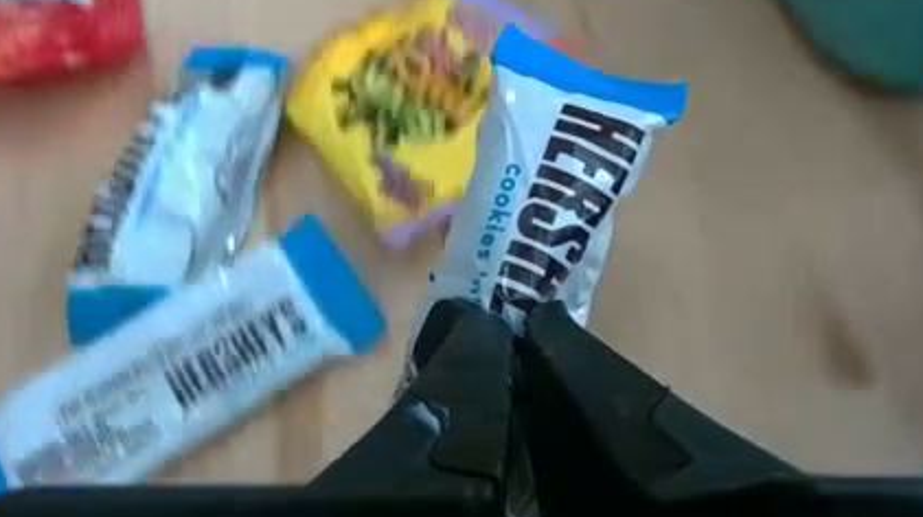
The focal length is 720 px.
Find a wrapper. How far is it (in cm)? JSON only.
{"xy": [178, 193], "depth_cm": 16.7}
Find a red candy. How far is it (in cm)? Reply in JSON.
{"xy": [40, 23], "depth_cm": 20.7}
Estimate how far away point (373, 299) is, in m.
0.169
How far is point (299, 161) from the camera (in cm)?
19.2
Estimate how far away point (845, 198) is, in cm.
17.9
